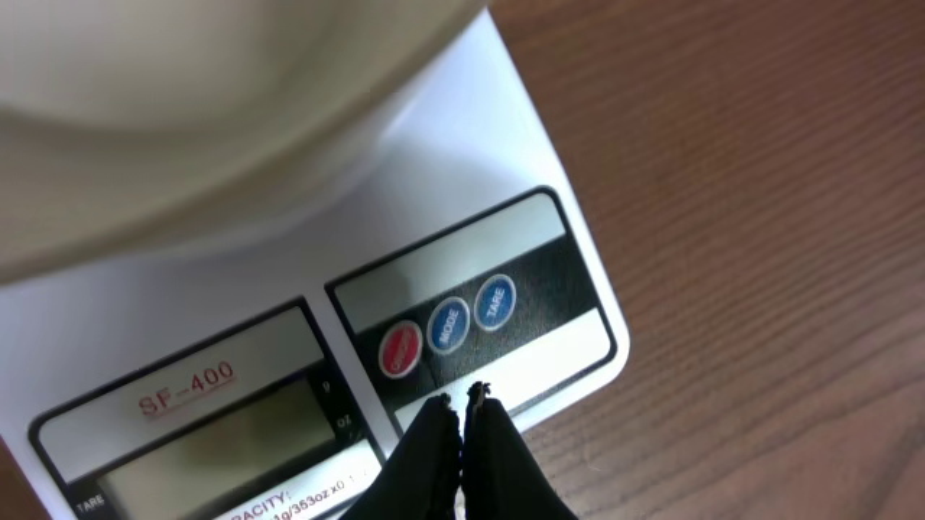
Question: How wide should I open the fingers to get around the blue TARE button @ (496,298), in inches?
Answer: 0.4

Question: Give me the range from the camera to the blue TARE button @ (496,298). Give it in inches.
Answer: 5.0

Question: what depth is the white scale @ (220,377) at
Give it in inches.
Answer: 4.5

